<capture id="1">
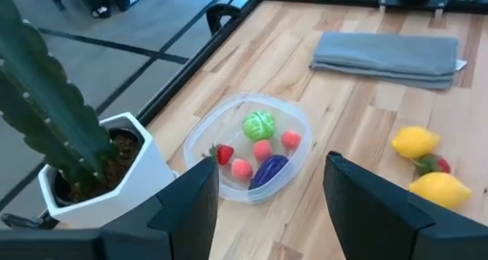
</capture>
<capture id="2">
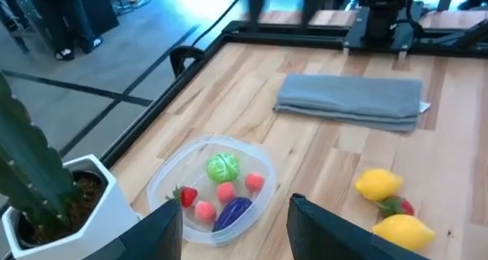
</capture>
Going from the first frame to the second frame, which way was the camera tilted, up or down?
up
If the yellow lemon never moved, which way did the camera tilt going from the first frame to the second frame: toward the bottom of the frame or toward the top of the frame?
toward the top of the frame
